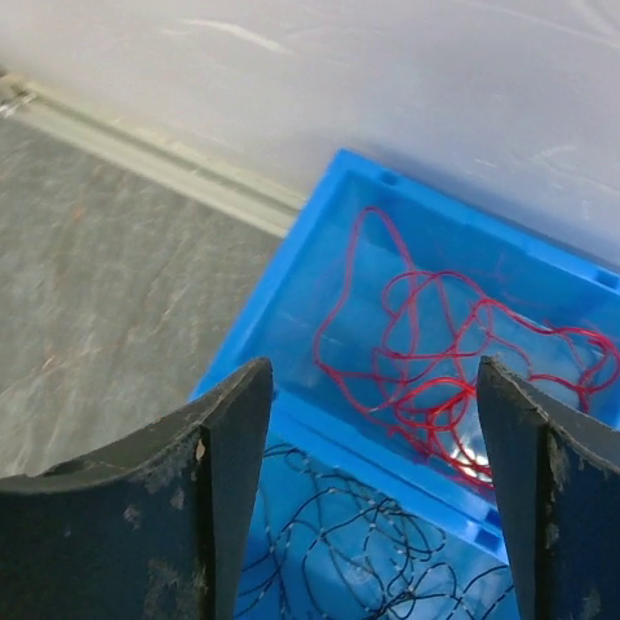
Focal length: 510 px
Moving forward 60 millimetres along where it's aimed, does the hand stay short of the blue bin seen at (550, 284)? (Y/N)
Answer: Y.
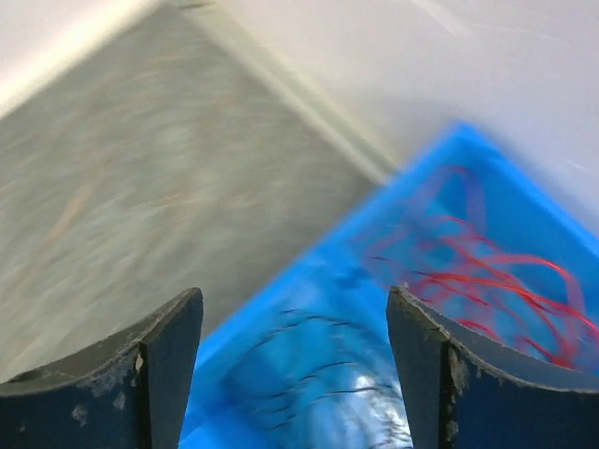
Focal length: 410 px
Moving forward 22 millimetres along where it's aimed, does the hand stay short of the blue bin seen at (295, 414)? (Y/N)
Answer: Y.
